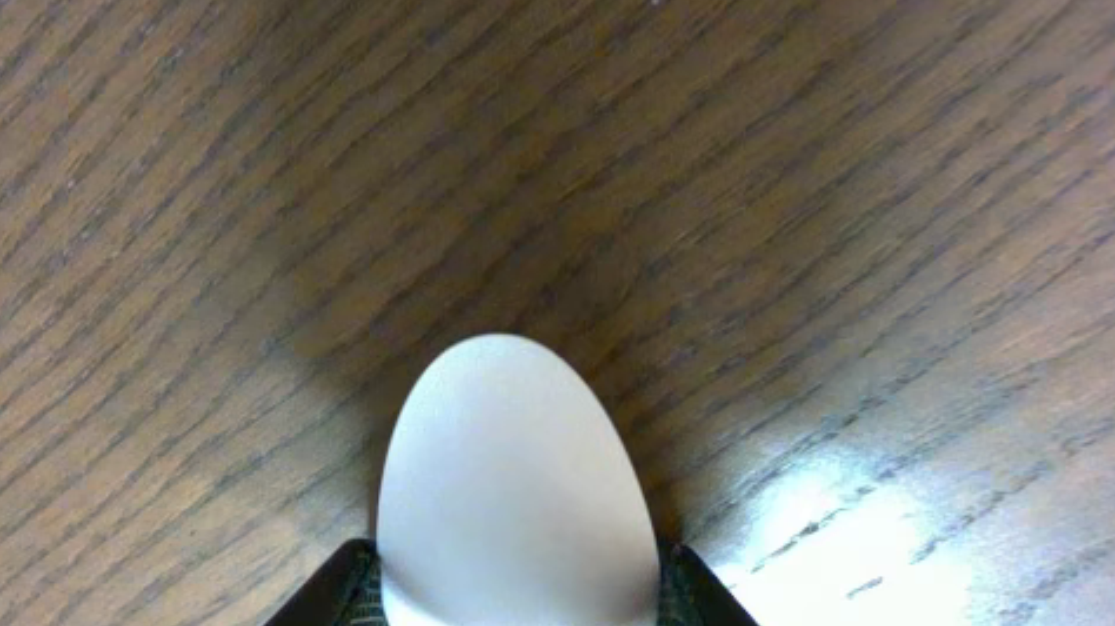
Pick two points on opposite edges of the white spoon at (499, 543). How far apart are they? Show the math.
Actual span ≈ 3.4 cm
Endpoints: (377, 543), (655, 543)
Span in the image = 655 - 377 = 278 px
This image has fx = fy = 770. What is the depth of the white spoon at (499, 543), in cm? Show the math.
Distance from the camera = focal length × actual span / span in the image = 770 × 3.4 / 278 = 9.4 cm
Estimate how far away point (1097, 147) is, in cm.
7.3
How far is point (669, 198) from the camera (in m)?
0.081
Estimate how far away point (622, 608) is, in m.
0.091
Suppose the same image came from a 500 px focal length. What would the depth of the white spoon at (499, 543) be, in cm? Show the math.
Distance from the camera = focal length × actual span / span in the image = 500 × 3.4 / 278 = 6.1 cm
